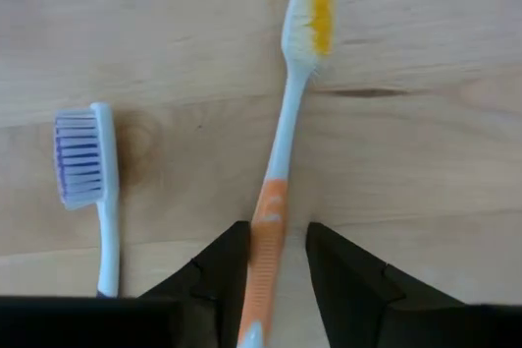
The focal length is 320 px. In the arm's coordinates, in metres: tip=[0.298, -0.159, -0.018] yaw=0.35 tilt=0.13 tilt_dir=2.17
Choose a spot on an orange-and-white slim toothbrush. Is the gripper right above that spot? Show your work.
Orange-and-white slim toothbrush: at (307, 29)
Where the gripper would land: (277, 235)
Gap right in the image ~ 0.007 m
Gap up in the image ~ 0.065 m
Image right, in the arm's axes = (cos(yaw), sin(yaw)) = (cos(0.35), sin(0.35)) = (0.939, 0.343)
Image up, in the arm's axes = (-sin(yaw), cos(yaw)) = (-0.343, 0.939)
Move = gap right * image right + gap up * image up = 0.007 * (0.939, 0.343) + 0.065 * (-0.343, 0.939) = (-0.016, 0.063) m
Goal = tip + move = (0.298, -0.159) + (-0.016, 0.063) = (0.282, -0.096) m
Distance to move = sqrt((-0.016)**2 + 0.063**2) = 0.065 m
Lined up (within 0.02 m)? 0.065 >= 0.02, so no
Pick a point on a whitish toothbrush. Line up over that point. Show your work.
Whitish toothbrush: at (84, 144)
Where the gripper would land: (277, 235)
Gap right in the image ~ -0.058 m
Gap up in the image ~ 0.033 m
Image right, in the arm's axes = (cos(yaw), sin(yaw)) = (cos(0.35), sin(0.35)) = (0.939, 0.343)
Image up, in the arm's axes = (-sin(yaw), cos(yaw)) = (-0.343, 0.939)
Move = gap right * image right + gap up * image up = -0.058 * (0.939, 0.343) + 0.033 * (-0.343, 0.939) = (-0.066, 0.011) m
Goal = tip + move = (0.298, -0.159) + (-0.066, 0.011) = (0.232, -0.148) m
Distance to move = sqrt((-0.066)**2 + 0.011**2) = 0.067 m
Lined up before moving (within 0.02 m)? 0.067 >= 0.02, so no
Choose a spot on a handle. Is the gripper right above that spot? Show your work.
Handle: at (106, 206)
Where the gripper would land: (277, 235)
Gap right in the image ~ -0.055 m
Gap up in the image ~ 0.013 m
Image right, in the arm's axes = (cos(yaw), sin(yaw)) = (cos(0.35), sin(0.35)) = (0.939, 0.343)
Image up, in the arm's axes = (-sin(yaw), cos(yaw)) = (-0.343, 0.939)
Move = gap right * image right + gap up * image up = -0.055 * (0.939, 0.343) + 0.013 * (-0.343, 0.939) = (-0.056, -0.007) m
Goal = tip + move = (0.298, -0.159) + (-0.056, -0.007) = (0.242, -0.166) m
Distance to move = sqrt((-0.056)**2 + (-0.007)**2) = 0.056 m
Lined up (within 0.02 m)? 0.056 >= 0.02, so no
